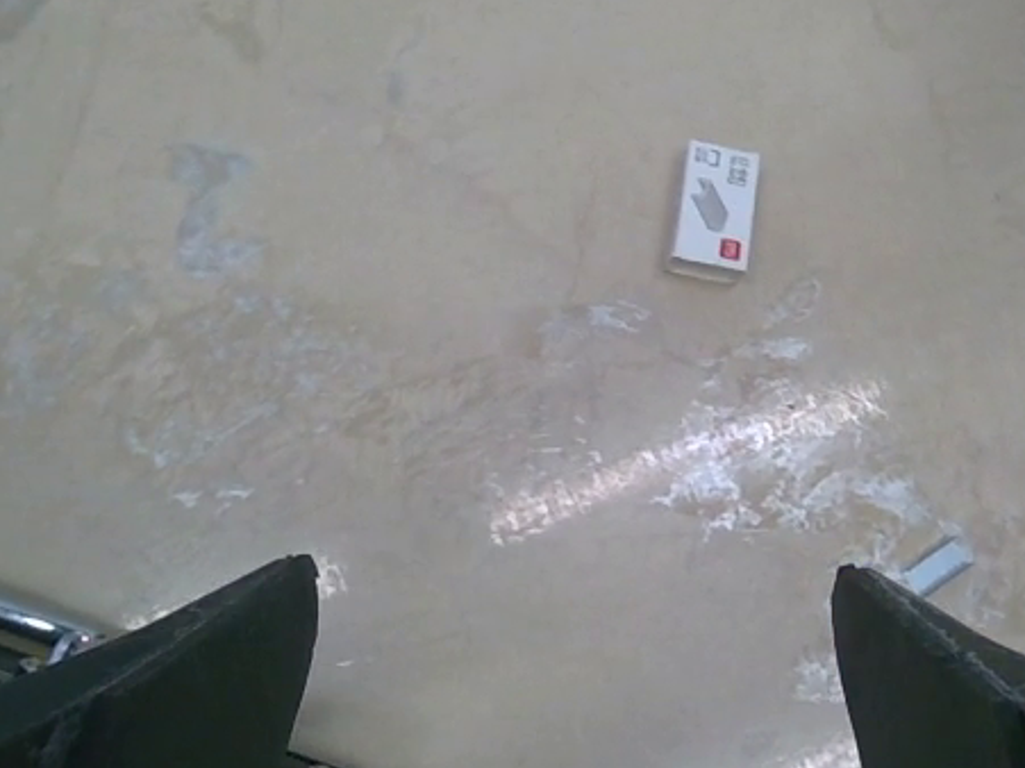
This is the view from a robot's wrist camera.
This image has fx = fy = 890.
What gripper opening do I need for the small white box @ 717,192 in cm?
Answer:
2.9cm
